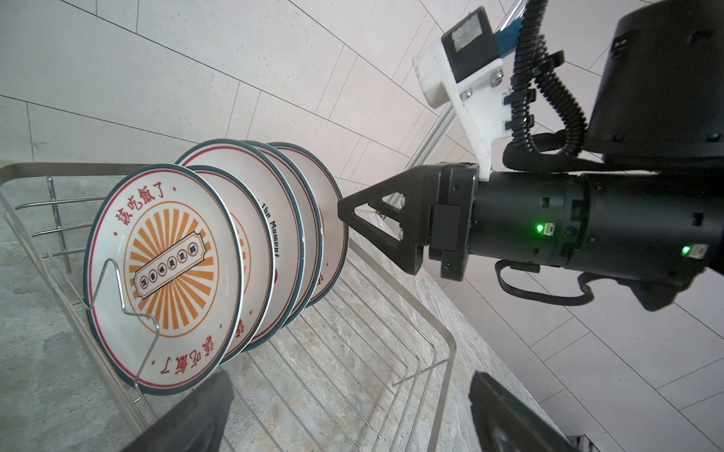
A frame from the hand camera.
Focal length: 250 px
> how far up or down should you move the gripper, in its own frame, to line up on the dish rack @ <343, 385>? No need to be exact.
9 in down.
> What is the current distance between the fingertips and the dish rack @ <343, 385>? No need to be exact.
11 in.
